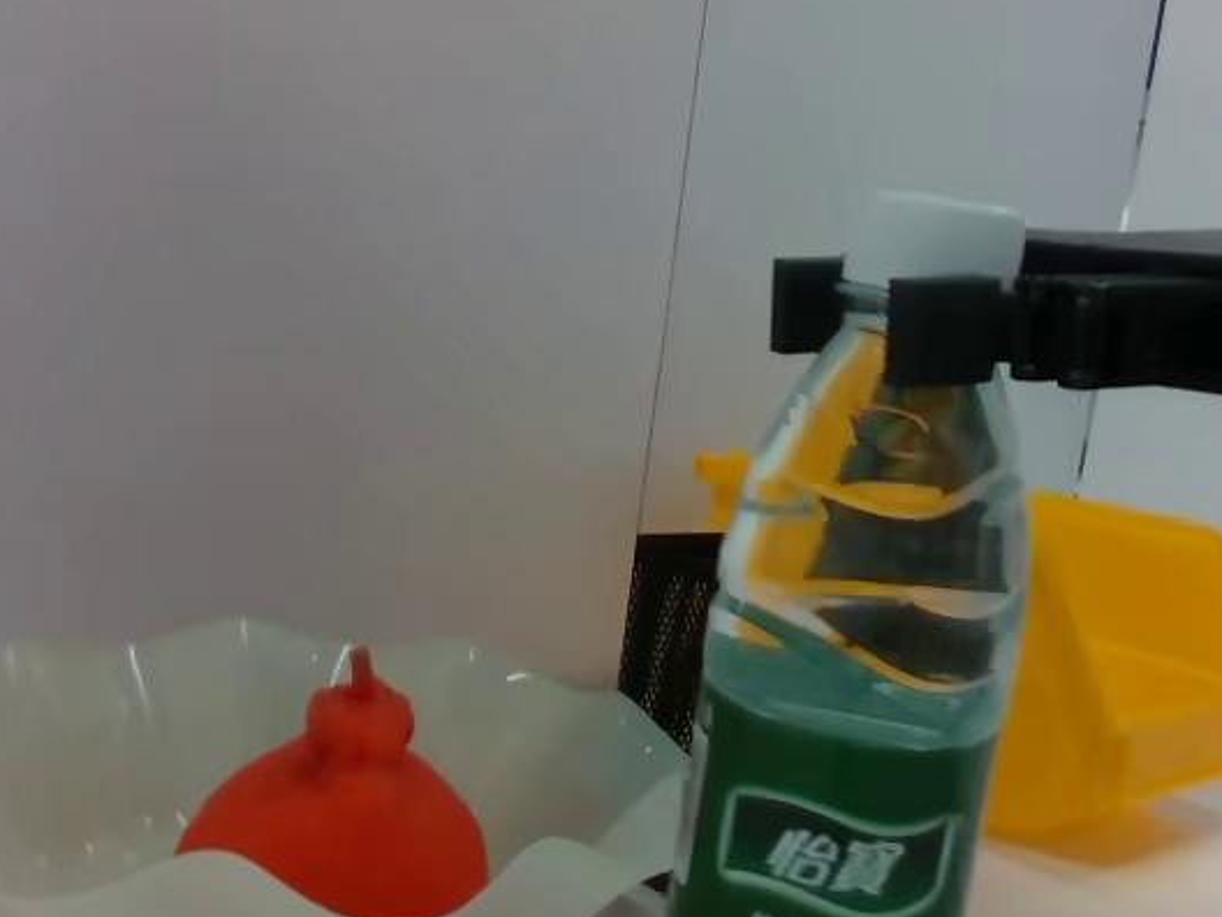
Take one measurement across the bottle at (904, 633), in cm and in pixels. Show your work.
Actual span ~ 6.0 cm
Edges: (714, 604), (1016, 651)
Span in pixels = sqrt((1016 - 714)**2 + (651 - 604)**2) = 306 px
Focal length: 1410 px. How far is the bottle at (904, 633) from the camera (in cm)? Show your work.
Depth = focal length * actual span / span in pixels = 1410 * 6.0 / 306 = 27.6 cm
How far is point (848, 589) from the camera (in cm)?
26.3
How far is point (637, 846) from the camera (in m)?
0.360
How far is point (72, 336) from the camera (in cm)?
47.1
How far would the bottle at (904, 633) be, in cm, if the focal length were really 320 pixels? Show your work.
Depth = focal length * actual span / span in pixels = 320 * 6.0 / 306 = 6.3 cm
